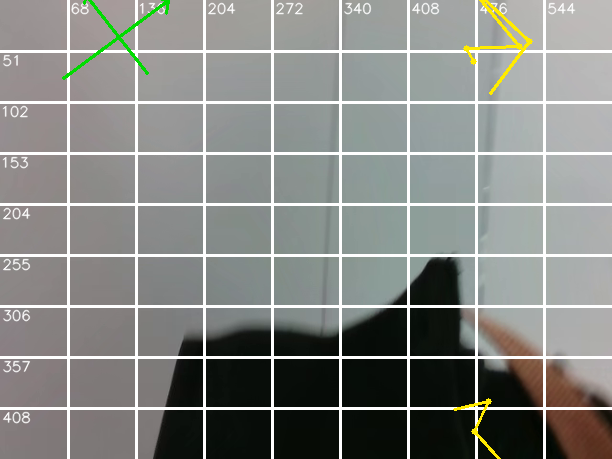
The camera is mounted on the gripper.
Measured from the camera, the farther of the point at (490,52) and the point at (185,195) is the point at (490,52).
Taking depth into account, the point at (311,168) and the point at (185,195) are 141 millimeters apart.
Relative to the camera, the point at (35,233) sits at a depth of 487 millimeters.
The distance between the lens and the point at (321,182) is 617 millimeters.
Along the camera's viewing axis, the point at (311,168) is 612 millimeters out.
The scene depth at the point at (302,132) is 608 millimeters.
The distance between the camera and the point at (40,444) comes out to 492 millimeters.
